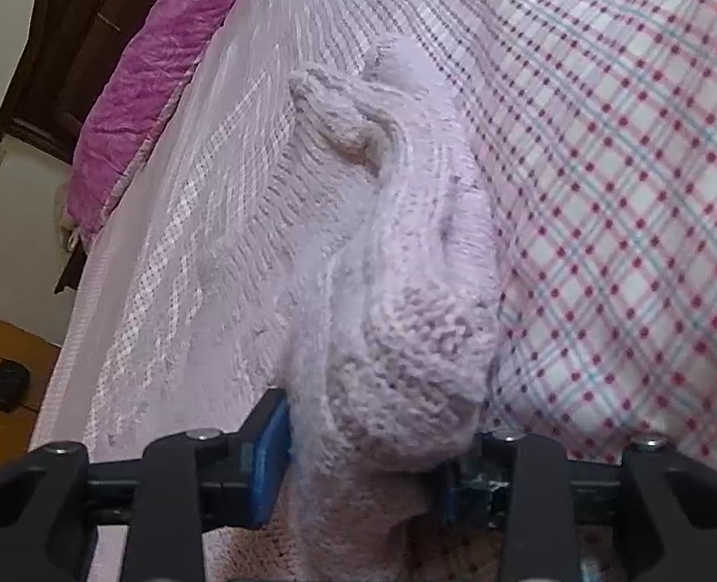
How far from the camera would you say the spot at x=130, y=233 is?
44.8 inches
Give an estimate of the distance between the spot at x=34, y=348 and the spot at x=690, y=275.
120.5 inches
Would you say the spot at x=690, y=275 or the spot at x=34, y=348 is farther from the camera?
the spot at x=34, y=348
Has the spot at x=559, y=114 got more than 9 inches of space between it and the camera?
nope
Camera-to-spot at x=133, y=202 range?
51.9 inches
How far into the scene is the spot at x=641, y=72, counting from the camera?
5.2 inches
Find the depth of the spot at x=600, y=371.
4.7 inches
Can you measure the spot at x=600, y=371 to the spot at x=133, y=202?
52.4 inches
